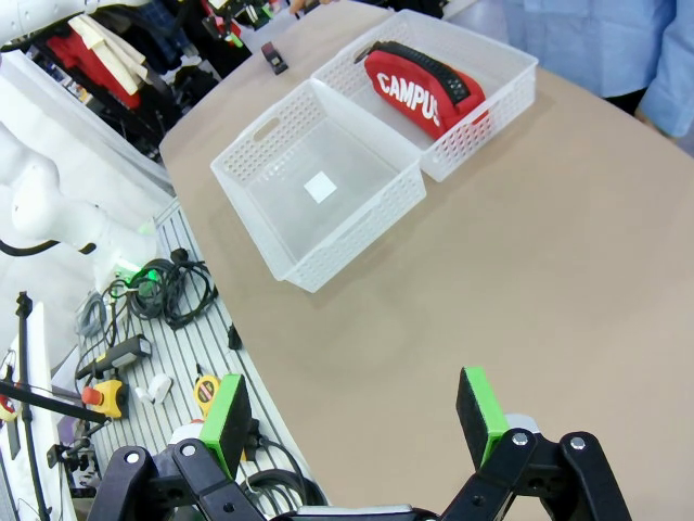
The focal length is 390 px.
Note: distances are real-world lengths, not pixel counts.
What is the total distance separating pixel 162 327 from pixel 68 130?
4.431ft

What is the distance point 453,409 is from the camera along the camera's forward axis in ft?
1.21

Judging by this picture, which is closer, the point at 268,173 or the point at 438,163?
the point at 438,163

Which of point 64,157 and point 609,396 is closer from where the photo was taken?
point 609,396

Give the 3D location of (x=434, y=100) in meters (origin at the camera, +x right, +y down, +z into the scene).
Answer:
(0.112, -0.214, 0.466)

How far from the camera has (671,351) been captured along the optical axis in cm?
28.8

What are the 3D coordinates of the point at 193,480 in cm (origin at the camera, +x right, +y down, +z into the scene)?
(-3.7, 5.1, 8.1)

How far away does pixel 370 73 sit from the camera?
564 millimetres

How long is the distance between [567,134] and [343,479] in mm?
496

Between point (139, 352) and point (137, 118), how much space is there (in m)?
1.74

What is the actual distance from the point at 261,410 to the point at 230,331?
0.521ft

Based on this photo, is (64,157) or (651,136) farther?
(64,157)

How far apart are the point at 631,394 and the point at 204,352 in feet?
2.28

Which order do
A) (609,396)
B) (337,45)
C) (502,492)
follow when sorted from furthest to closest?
(337,45), (609,396), (502,492)

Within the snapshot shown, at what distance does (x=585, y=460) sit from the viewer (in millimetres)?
79

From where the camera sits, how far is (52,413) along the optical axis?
79.7cm

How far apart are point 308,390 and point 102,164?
181.2 centimetres

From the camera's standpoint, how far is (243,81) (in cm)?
84.1

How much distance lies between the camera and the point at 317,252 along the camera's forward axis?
0.44 metres

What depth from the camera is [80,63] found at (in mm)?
1295

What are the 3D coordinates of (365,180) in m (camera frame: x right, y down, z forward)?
(0.026, -0.121, 0.540)

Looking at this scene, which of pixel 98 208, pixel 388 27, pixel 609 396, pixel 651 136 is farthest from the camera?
pixel 98 208

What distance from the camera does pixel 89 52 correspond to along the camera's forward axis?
1260 mm
